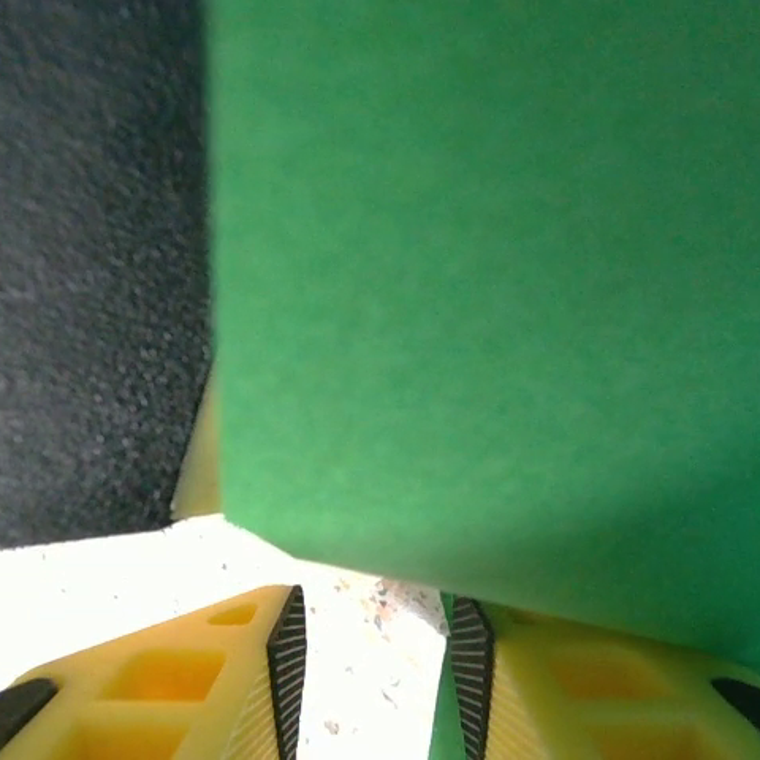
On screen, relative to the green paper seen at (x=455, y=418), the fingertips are lower.
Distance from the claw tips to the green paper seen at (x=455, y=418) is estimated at 4.9 cm.
